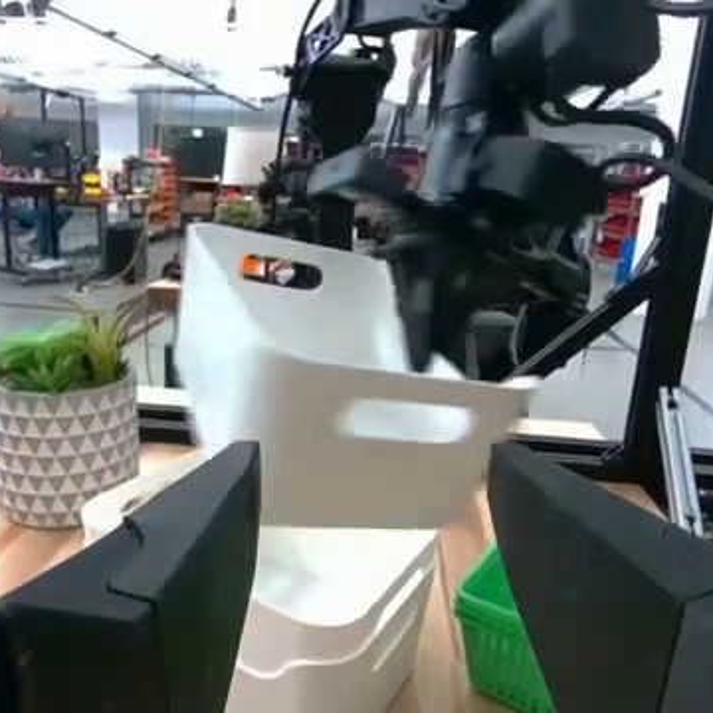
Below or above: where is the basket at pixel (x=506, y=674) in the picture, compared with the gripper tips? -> below
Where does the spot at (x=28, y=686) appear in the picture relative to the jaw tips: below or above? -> below
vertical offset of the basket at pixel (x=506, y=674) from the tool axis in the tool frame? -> 0.250 metres down
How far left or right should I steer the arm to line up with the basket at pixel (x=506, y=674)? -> 0.096 metres right
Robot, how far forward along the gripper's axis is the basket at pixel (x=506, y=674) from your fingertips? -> 0.198 metres
